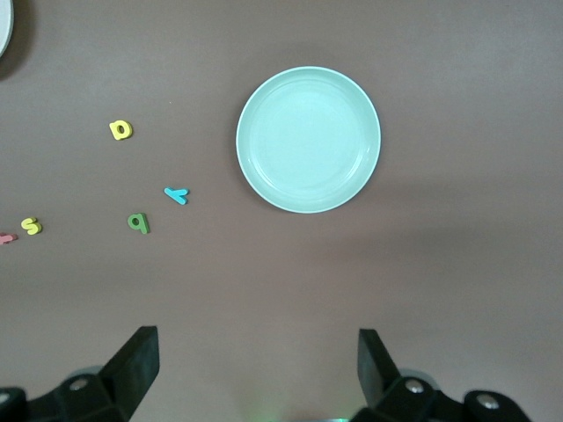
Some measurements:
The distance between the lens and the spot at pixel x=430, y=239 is 537 millimetres.
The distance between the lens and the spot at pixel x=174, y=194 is 498 millimetres.
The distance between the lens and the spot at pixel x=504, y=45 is 464 millimetres.
